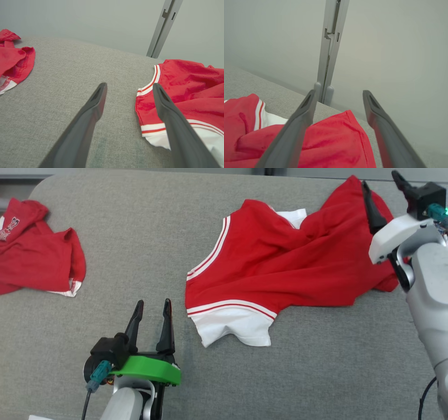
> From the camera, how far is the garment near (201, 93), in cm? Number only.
21.8
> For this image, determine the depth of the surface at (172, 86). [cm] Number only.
23.6
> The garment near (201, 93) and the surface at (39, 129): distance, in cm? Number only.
29.2
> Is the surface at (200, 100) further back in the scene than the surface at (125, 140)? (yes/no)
yes
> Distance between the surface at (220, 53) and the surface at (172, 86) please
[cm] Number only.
64.4
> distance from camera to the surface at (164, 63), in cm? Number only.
30.3
